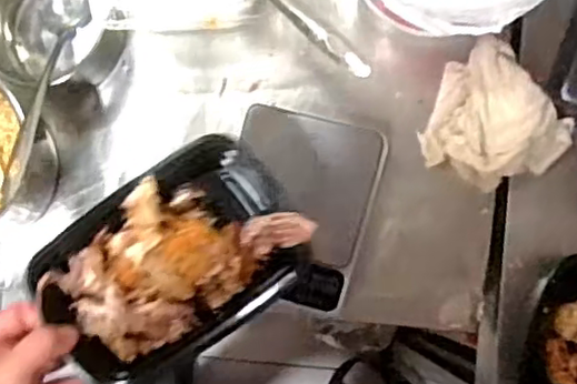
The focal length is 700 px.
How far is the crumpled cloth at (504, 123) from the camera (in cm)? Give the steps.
Edges: (448, 62), (539, 175)
Actual span ~ 12.5 cm
Span in pixels = sqrt((539 - 448)**2 + (175 - 62)**2) = 145 px
Depth = focal length * actual span / span in pixels = 700 * 12.5 / 145 = 60.3 cm
